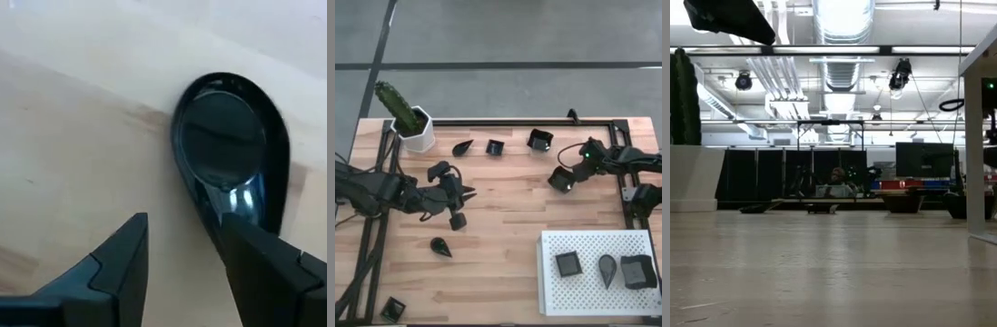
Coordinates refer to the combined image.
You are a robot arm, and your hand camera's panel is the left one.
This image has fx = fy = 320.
What translation of the gripper, in its own frame, lands the fingertips on the glossy teardrop plate at (227, 158)? No need to be exact.
2 cm to the right, then 1 cm up, then 4 cm forward
